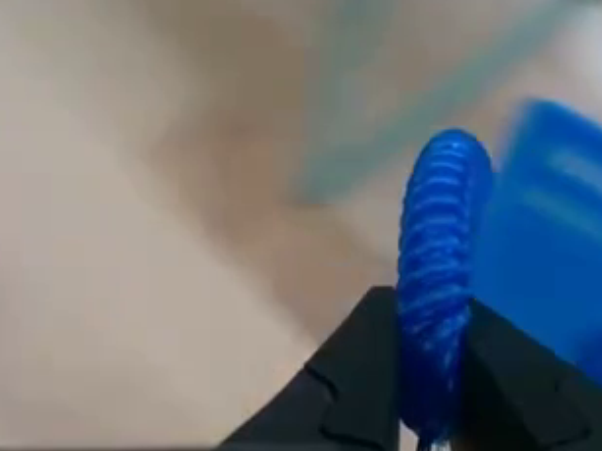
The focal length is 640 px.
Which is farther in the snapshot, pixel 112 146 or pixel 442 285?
pixel 112 146

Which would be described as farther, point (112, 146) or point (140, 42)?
point (140, 42)

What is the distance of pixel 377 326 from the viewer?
0.087m

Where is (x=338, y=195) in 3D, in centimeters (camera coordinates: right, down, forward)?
(1.6, -1.3, 25.9)

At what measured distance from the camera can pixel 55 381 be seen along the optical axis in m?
0.215

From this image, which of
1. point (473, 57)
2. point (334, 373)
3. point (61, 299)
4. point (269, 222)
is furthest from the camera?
point (473, 57)

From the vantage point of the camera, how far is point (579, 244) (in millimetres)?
255

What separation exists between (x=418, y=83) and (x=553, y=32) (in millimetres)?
89

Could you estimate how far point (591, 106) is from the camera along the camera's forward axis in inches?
11.80

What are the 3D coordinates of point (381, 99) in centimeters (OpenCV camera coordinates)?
(3.7, -5.7, 28.4)

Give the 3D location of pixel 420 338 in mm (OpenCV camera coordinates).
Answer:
(16, 15, 82)

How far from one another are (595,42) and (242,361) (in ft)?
0.808

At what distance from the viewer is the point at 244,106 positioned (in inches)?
10.71

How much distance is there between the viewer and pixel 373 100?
0.283 meters

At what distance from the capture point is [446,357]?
0.082m

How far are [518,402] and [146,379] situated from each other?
0.173 m

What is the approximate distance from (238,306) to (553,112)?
0.133m

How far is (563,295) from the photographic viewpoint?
24.7cm

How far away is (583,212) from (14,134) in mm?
225

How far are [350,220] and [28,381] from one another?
0.126 meters

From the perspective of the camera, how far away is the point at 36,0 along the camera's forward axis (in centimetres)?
28.2

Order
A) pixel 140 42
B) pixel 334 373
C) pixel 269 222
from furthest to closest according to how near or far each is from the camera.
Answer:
pixel 140 42 → pixel 269 222 → pixel 334 373

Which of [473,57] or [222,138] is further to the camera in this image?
[473,57]
